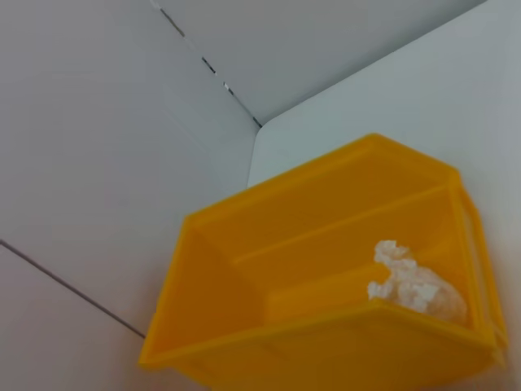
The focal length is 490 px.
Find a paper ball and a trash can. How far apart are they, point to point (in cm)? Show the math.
Paper ball: pixel (415, 281), depth ≈ 31.3 cm
Trash can: pixel (269, 342), depth ≈ 29.1 cm
Offset in the image plane ≈ 9.8 cm
Depth offset = 31.3 − 29.1 = 2.2 cm
Distance = √(offset in the image plane² + depth offset²) = √(9.8² + 2.2²) = 10.0 cm
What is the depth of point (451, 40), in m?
0.56
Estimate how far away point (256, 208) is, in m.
0.38
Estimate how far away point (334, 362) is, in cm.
30.2
